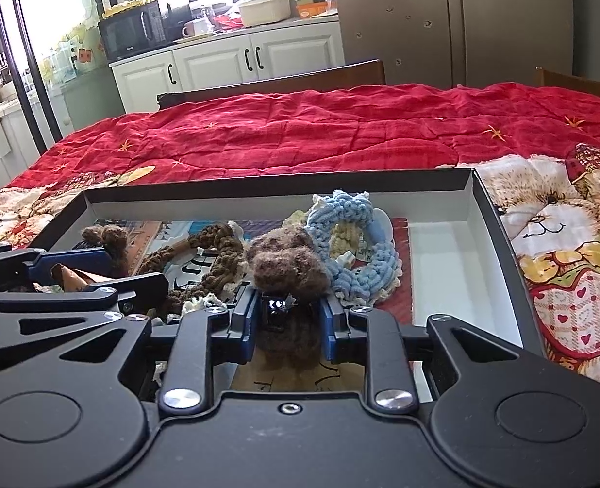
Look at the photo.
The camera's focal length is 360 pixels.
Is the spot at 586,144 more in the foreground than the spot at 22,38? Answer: Yes.
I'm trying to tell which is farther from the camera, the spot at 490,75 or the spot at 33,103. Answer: spot at 33,103
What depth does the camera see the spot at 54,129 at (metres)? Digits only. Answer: 1.49
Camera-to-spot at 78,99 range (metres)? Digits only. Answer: 1.66
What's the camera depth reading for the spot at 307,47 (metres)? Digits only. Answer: 1.47
